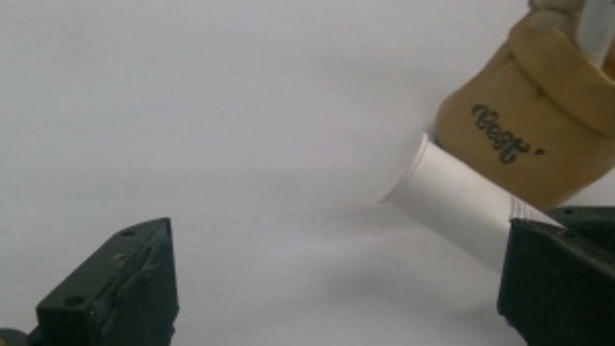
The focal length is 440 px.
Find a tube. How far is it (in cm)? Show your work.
Pixel: (453, 194)
Opposite edges: (452, 239), (488, 182)
Size in the image = √((488 - 452)² + (239 - 182)²) = 67 px
True size ≈ 2.0 cm
Depth = focal length · true size / size in the image = 440 · 2.0 / 67 = 13.1 cm
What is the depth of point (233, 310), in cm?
15.3
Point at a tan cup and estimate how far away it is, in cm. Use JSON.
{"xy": [552, 125], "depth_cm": 18.5}
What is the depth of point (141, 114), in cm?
19.2
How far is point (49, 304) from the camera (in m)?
0.064
